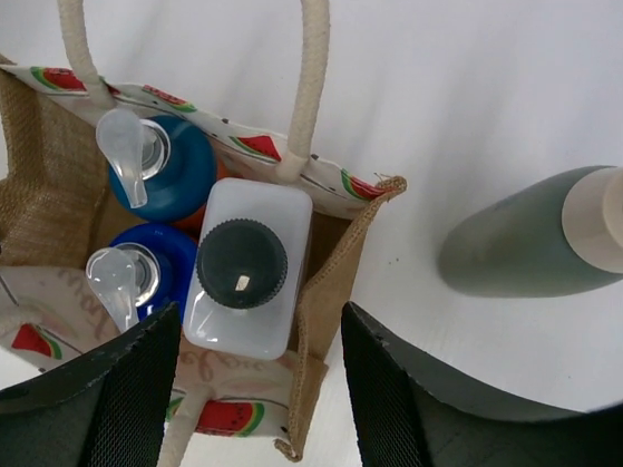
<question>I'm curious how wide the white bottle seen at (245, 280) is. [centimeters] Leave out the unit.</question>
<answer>4.4</answer>
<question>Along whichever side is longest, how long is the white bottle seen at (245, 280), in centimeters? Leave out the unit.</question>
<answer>7.3</answer>
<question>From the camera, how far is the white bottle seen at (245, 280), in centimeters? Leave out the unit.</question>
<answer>16.9</answer>
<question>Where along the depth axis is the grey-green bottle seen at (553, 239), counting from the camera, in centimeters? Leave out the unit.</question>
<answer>20.6</answer>
